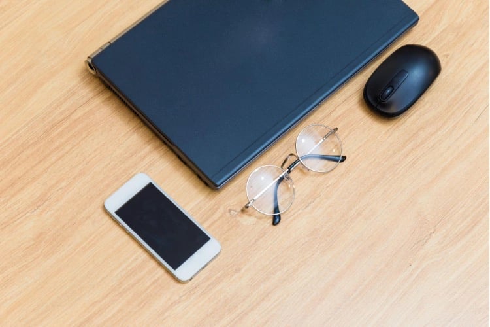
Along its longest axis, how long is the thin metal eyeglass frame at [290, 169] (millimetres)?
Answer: 128 millimetres.
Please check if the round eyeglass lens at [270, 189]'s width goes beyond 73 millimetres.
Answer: No.
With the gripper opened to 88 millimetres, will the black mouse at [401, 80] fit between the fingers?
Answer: Yes.
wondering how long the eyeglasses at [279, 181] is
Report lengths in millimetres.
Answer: 128 millimetres.
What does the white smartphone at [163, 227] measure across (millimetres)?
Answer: 53 millimetres.
